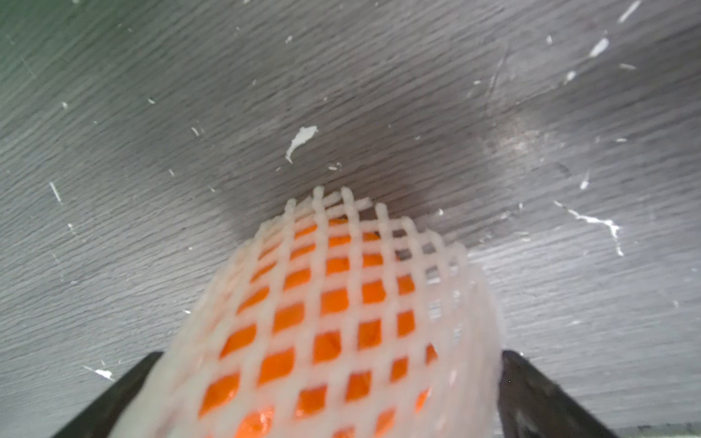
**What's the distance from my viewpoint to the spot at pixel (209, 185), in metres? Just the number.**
0.120

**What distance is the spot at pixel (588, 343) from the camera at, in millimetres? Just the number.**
143

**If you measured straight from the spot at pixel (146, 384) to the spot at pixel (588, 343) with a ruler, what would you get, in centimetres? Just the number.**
15.4

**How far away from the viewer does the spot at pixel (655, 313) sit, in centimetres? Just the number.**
13.1

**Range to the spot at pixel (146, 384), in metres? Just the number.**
0.075

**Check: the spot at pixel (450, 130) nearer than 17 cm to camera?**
yes

